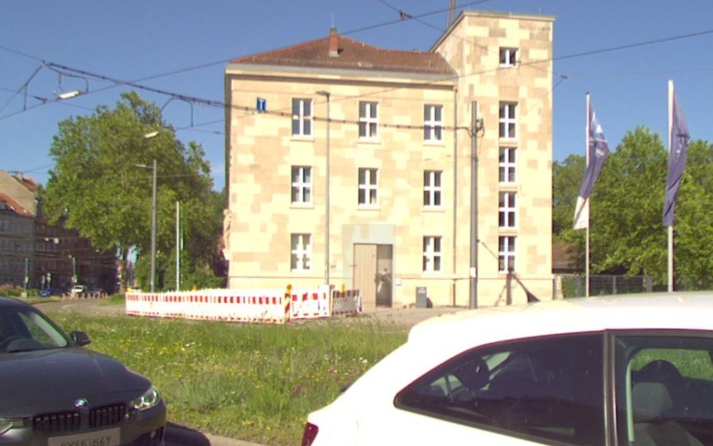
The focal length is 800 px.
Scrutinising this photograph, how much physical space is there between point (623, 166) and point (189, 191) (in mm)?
37626

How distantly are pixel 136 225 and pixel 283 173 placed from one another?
1030 inches

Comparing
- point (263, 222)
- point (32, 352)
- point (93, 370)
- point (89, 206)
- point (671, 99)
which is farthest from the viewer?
point (89, 206)

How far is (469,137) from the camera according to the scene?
4255 cm

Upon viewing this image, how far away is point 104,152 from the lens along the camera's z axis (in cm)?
6654

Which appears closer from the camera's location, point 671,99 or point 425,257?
point 671,99

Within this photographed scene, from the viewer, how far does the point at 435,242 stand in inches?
1839

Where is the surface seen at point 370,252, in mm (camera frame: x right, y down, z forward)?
(790, 1574, 43064)

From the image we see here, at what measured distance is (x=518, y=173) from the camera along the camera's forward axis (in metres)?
42.9

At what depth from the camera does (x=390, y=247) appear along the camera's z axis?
4294 centimetres

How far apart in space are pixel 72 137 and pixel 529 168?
142 feet

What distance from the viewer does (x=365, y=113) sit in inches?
1711

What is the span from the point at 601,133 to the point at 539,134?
18880 mm

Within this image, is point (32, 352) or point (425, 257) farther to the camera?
point (425, 257)

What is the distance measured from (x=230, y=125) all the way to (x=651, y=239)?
121 feet

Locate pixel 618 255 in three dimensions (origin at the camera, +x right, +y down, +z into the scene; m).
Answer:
(21.26, 2.57, 64.51)

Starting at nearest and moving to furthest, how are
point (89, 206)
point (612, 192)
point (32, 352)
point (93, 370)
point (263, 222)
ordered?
point (93, 370)
point (32, 352)
point (263, 222)
point (89, 206)
point (612, 192)

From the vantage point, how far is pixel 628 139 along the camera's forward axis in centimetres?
6988

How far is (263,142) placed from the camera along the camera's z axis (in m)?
42.2

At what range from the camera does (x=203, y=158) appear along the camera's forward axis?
70509 millimetres

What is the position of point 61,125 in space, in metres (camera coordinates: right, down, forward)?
(-24.97, -8.04, 68.43)

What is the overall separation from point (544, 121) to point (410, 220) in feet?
29.1

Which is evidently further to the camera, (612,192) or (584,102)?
(612,192)
